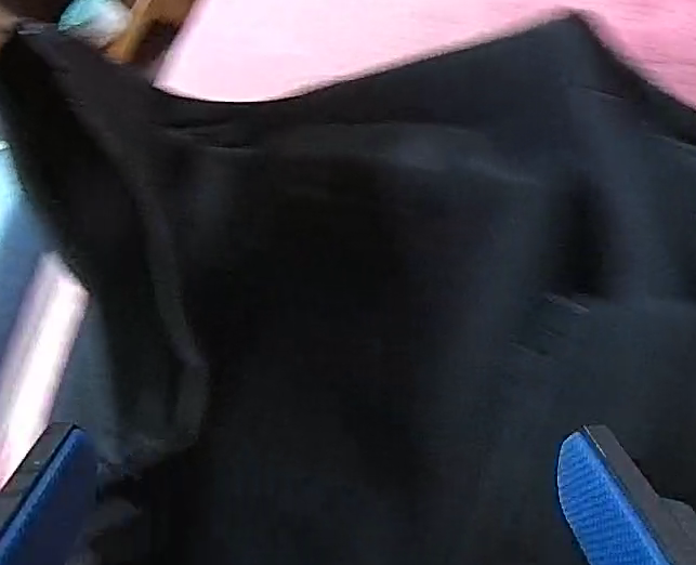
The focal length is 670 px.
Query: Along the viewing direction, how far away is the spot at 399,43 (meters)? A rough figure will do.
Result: The camera is 0.27 m from the spot at 399,43.
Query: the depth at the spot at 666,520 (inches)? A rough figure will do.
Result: About 3 in from the camera.
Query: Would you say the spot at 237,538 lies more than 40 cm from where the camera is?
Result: no
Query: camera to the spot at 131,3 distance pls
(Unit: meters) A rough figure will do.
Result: About 1.19 m.
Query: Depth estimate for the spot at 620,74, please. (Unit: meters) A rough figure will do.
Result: The spot at 620,74 sits about 0.19 m away.
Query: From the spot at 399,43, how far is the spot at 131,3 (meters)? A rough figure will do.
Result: roughly 1.12 m
